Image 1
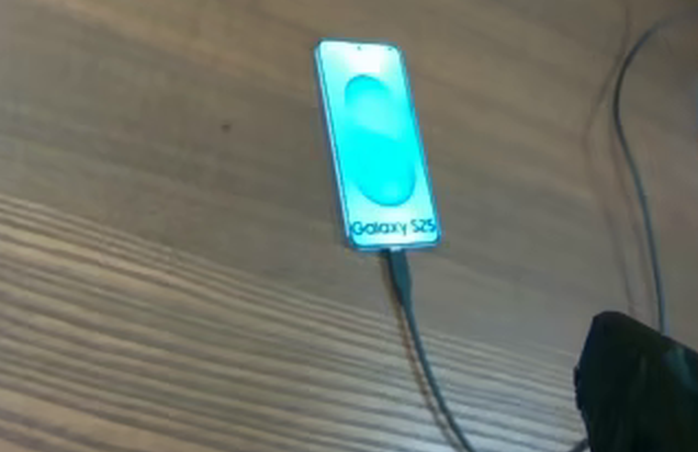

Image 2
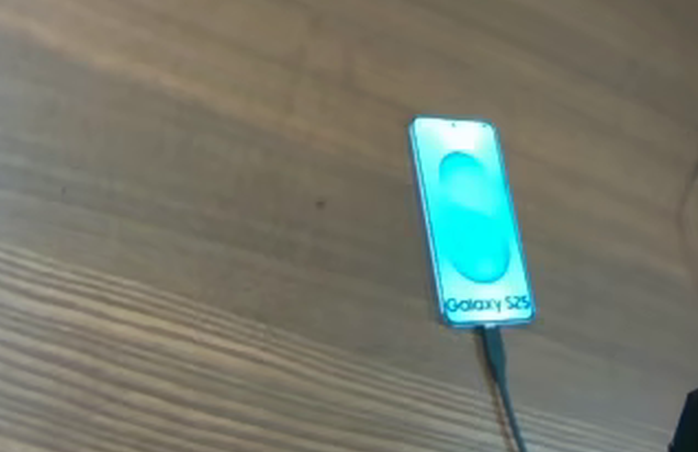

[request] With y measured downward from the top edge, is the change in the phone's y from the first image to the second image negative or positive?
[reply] Positive
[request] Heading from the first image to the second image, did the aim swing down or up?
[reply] Up
